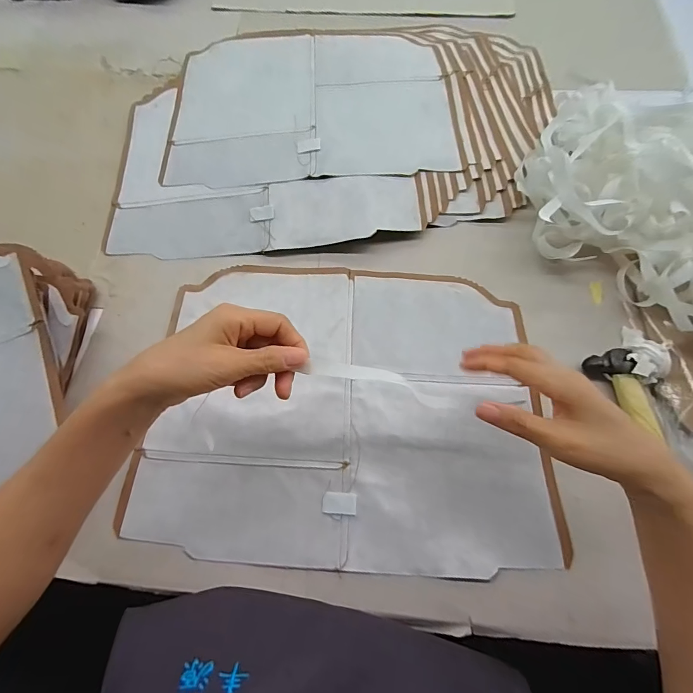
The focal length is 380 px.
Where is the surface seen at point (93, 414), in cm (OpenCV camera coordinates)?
(-16.3, 4.3, 24.2)

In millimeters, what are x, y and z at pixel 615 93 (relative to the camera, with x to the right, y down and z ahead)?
(414, -393, 594)

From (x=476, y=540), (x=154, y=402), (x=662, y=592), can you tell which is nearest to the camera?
(x=154, y=402)

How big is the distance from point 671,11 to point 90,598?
50.21 inches

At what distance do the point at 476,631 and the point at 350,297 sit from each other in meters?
0.34

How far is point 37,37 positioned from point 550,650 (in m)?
1.36

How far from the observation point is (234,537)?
0.38m

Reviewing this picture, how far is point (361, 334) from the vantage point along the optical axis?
0.45m

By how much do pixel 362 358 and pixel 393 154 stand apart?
0.29m

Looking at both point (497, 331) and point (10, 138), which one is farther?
point (10, 138)

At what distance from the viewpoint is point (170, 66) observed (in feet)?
2.02

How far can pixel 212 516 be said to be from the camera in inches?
15.08

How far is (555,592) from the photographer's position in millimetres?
372

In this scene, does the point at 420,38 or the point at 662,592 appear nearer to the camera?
the point at 662,592

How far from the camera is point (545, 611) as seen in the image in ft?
1.20

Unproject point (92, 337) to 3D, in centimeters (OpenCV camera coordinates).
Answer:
(-30.3, -1.1, 44.3)

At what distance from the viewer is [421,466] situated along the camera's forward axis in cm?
40.6

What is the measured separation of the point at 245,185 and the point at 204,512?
401mm

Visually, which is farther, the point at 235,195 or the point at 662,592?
the point at 235,195

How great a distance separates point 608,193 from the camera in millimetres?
442

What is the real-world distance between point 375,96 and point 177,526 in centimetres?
60.8

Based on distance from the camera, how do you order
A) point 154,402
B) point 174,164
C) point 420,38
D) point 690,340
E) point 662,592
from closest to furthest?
point 154,402
point 662,592
point 690,340
point 174,164
point 420,38

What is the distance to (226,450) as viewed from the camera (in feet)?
1.32
